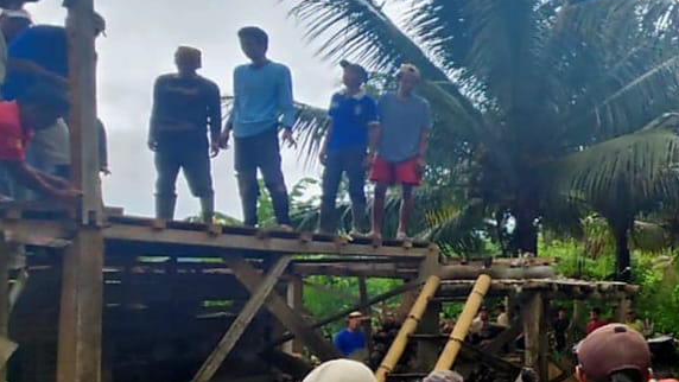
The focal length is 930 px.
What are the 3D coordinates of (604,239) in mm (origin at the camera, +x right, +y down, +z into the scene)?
(6431, 1164, 22243)

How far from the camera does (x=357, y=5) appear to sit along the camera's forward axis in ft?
42.1

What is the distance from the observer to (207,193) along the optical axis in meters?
6.69

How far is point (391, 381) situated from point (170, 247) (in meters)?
3.30

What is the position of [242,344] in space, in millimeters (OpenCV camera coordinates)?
(-876, 1398, 8543)

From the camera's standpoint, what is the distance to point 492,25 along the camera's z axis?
12677 mm

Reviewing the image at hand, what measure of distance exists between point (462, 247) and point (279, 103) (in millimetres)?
9118

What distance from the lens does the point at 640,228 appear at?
2055cm

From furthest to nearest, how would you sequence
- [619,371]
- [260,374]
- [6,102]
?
[260,374] → [6,102] → [619,371]

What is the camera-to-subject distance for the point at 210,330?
8266 millimetres

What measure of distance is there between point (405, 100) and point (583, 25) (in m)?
4.97

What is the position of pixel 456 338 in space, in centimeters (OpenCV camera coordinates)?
(85, 108, 674)

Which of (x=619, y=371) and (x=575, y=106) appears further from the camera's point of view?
(x=575, y=106)

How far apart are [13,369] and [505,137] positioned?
851 cm

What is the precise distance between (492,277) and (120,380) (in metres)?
3.21

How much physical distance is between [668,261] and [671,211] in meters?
7.81

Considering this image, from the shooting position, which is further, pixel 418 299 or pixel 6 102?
pixel 418 299

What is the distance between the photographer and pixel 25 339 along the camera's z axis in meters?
6.51

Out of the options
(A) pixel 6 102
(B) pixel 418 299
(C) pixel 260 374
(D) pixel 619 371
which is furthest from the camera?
(C) pixel 260 374

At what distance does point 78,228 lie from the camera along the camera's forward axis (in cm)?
485

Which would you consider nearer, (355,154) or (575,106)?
(355,154)

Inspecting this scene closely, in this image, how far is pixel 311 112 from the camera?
14000mm

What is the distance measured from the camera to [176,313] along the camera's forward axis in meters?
7.95
